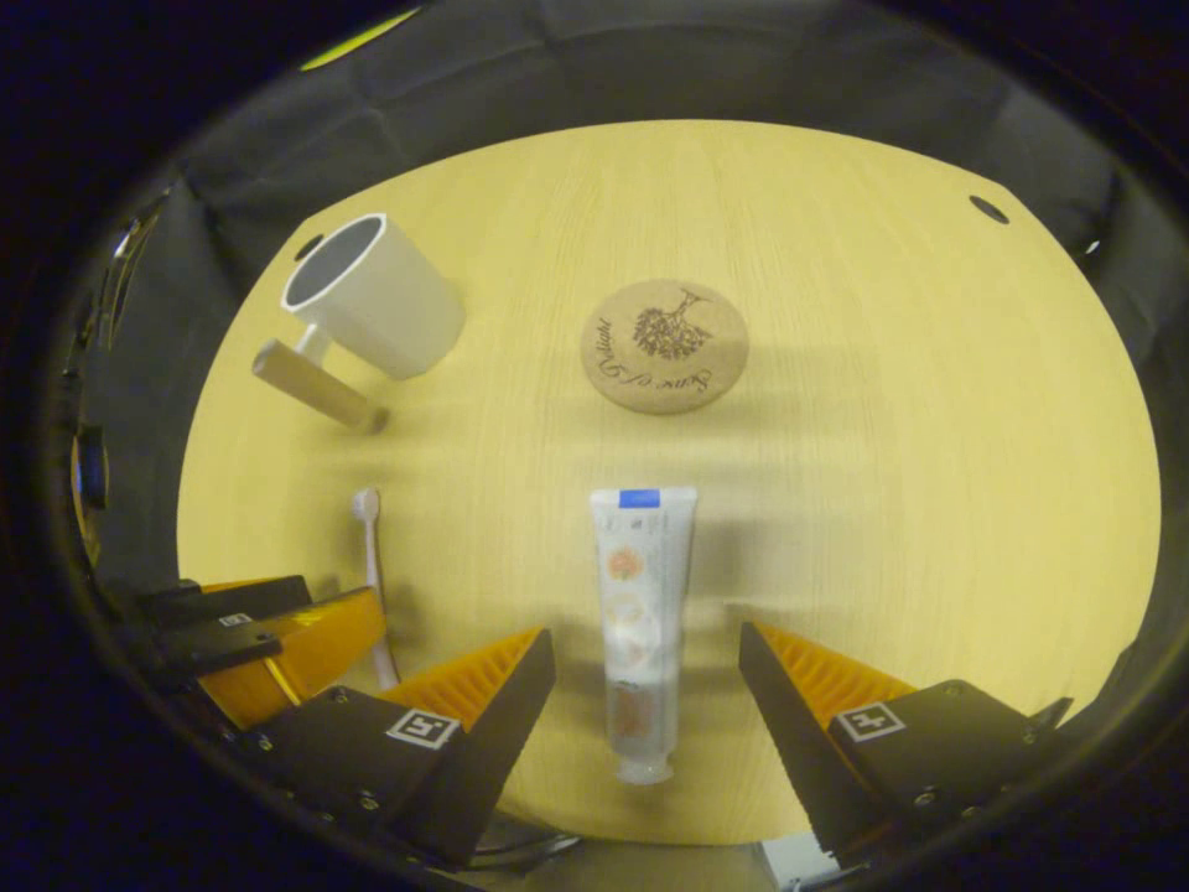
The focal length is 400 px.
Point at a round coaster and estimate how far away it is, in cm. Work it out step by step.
Position in the image: (663, 345)
Endpoints: (580, 346), (747, 346)
Size in the image = 747 − 580 = 167 px
Actual size ≈ 9.3 cm
Distance from the camera = focal length × actual size / size in the image = 400 × 9.3 / 167 = 22.3 cm
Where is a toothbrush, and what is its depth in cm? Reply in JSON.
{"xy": [365, 499], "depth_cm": 19.9}
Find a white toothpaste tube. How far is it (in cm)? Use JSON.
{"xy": [647, 673], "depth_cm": 14.2}
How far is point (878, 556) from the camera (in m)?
0.17
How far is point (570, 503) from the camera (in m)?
0.20
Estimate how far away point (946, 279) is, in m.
0.21
